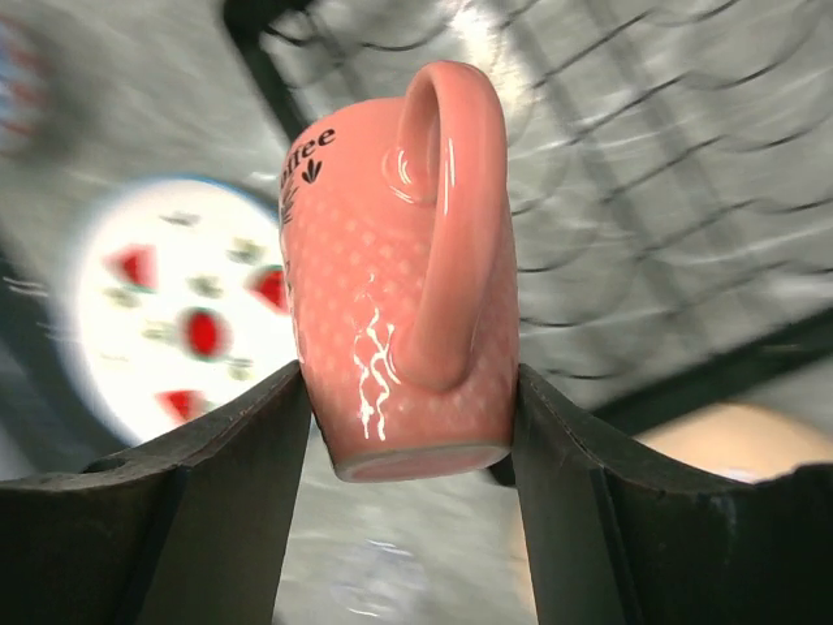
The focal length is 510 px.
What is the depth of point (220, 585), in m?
0.08
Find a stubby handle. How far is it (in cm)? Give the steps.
Location: (449, 155)
Edge pixels: (448, 388), (451, 61)
Span in the image = √((451 - 448)² + (388 - 61)²) = 327 px
Real span ≈ 6.5 cm
Depth = focal length · real span / span in the image = 510 · 6.5 / 327 = 10.1 cm
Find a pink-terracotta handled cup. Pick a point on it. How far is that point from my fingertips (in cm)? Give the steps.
Where the fingertips would meet: at (408, 373), depth ≈ 14.9 cm
Pink-terracotta handled cup: at (397, 241), depth ≈ 11.5 cm
Forward = object depth - fingertip depth = 11.5 - 14.9 = -3.4 cm
Right of the fingertips ≈ -0.1 cm
Down from the fingertips ≈ -3.4 cm
Distance = √(forward² + right² + down²) = √((-3.4)² + (-0.1)² + (-3.4)²) = 4.8 cm
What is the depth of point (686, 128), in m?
0.28
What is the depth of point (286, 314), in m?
0.34
